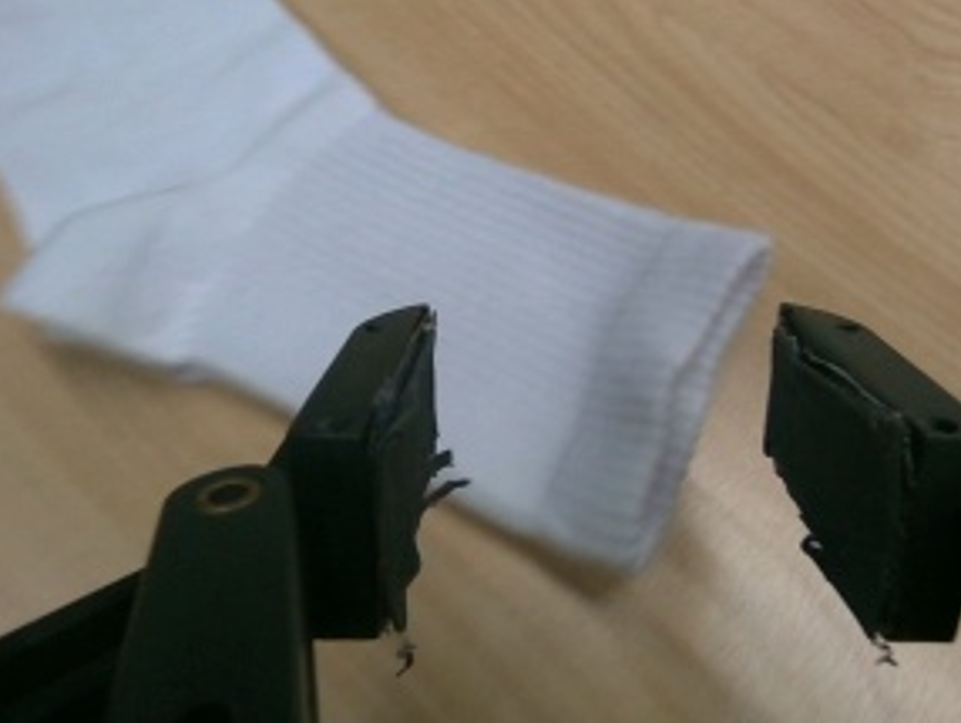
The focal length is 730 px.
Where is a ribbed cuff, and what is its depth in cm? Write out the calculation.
Pixel: (582, 371)
Edge pixels: (250, 234), (705, 410)
Apparent span = sqrt((705 - 250)^2 + (410 - 234)^2) = 488 px
True span ≈ 11.1 cm
Depth = focal length * true span / apparent span = 730 * 11.1 / 488 = 16.6 cm
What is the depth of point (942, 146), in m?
0.179
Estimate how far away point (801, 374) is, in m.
0.087
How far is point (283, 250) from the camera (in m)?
0.170
